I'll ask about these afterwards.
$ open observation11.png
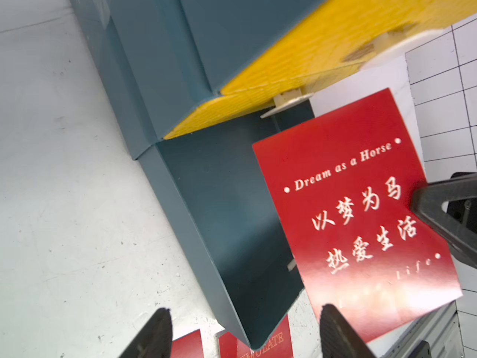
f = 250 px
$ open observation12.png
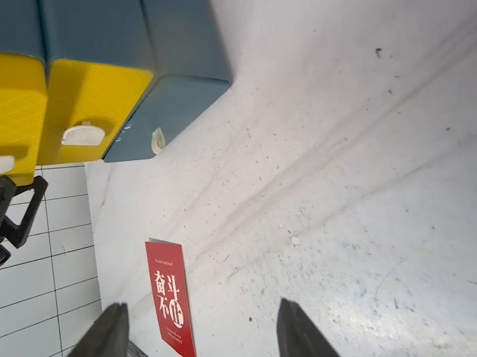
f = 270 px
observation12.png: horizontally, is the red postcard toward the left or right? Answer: left
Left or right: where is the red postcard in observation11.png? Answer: right
